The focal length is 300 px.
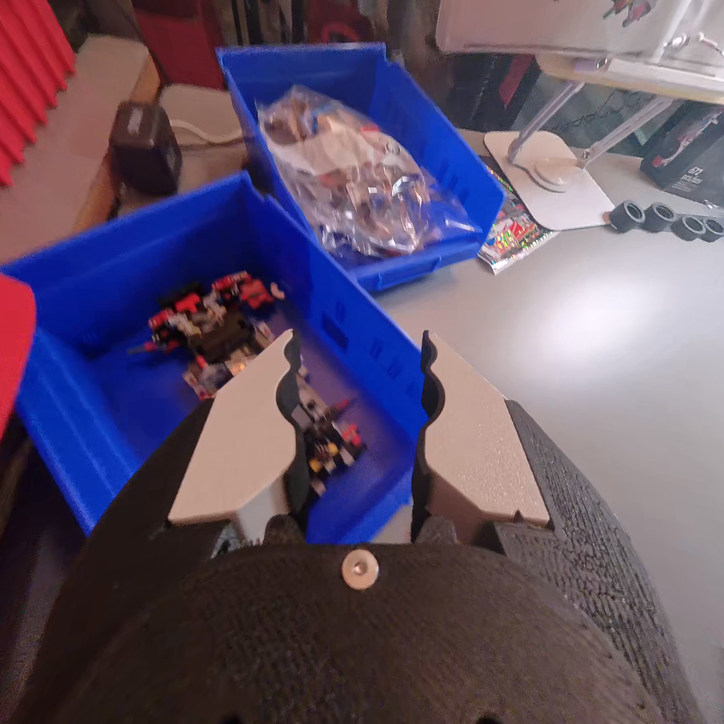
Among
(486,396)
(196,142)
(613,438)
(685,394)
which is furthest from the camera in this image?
(196,142)

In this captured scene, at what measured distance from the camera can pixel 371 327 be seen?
0.249 m

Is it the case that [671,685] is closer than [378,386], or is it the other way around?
[671,685]

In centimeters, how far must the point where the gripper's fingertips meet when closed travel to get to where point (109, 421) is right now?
21.8

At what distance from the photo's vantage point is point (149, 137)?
0.322 metres

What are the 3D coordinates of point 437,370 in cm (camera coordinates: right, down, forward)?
(2.6, 0.3, 10.5)

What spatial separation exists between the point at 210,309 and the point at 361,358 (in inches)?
5.84

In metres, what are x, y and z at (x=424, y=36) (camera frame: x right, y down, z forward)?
(0.451, -2.338, 2.183)

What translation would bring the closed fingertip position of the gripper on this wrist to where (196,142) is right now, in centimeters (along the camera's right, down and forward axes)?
(-22.6, -28.5, 26.1)

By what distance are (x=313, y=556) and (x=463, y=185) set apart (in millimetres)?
399

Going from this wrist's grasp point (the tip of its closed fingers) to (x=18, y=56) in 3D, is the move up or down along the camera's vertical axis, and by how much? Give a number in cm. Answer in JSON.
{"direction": "up", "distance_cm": 29.0}

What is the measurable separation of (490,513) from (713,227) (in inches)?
30.45

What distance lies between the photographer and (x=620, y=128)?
46.2 centimetres

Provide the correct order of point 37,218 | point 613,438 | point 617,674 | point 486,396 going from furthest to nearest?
point 613,438
point 37,218
point 486,396
point 617,674

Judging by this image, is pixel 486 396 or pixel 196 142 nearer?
pixel 486 396

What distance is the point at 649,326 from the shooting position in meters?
0.410

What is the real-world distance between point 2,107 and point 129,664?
486 millimetres

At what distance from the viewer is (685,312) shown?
43.1 centimetres

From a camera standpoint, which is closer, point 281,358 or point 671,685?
point 671,685

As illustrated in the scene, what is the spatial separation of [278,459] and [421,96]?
455mm

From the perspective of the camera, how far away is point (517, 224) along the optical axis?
45.2 cm

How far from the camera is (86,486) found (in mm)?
168

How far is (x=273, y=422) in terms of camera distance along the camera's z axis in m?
0.084

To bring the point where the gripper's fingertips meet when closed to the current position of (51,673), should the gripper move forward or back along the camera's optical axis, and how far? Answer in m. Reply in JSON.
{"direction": "back", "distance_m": 0.110}

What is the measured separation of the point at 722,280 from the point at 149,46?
2.265 m

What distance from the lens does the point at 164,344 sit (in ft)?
0.915

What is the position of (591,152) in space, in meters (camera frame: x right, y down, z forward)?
(0.381, -0.347, 0.504)
